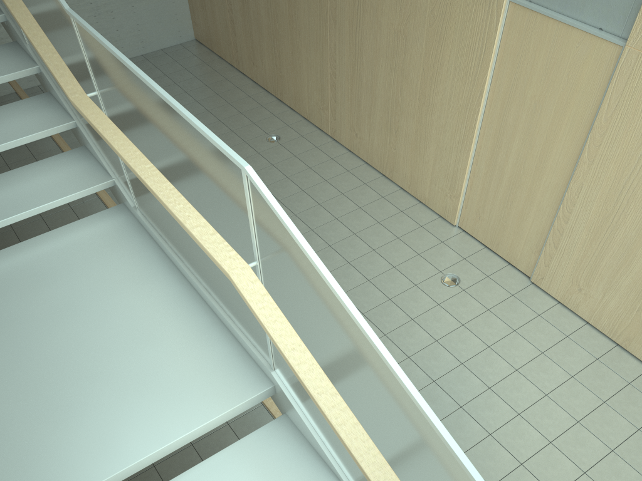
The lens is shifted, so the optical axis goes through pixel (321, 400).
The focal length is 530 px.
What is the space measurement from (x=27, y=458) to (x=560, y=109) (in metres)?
4.35

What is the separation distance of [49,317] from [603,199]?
4.00 m

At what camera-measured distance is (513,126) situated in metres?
4.49

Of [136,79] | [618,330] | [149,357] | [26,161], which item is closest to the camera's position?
[136,79]

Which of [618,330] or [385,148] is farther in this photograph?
[385,148]

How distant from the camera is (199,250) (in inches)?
99.5

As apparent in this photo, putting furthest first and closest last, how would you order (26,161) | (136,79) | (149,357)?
(26,161)
(149,357)
(136,79)

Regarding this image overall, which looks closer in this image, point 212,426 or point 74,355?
point 212,426

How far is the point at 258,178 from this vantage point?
1.63m

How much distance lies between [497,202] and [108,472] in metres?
4.37

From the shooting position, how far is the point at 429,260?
534cm

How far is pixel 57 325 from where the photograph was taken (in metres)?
2.74

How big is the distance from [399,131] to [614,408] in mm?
3549

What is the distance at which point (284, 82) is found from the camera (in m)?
6.96

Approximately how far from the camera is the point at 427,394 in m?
4.39

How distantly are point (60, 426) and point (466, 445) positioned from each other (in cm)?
287

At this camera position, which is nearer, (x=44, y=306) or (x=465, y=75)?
(x=44, y=306)

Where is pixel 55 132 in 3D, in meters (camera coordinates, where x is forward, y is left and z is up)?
(3.33, 1.66, 1.67)

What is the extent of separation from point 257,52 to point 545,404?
6.10 meters

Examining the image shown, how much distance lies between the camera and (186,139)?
1948mm

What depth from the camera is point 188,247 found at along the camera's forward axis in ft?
8.73

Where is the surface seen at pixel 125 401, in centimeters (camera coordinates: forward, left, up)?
(246, 91, -1)

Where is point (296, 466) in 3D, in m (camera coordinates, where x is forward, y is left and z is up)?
(2.42, 0.11, -0.30)
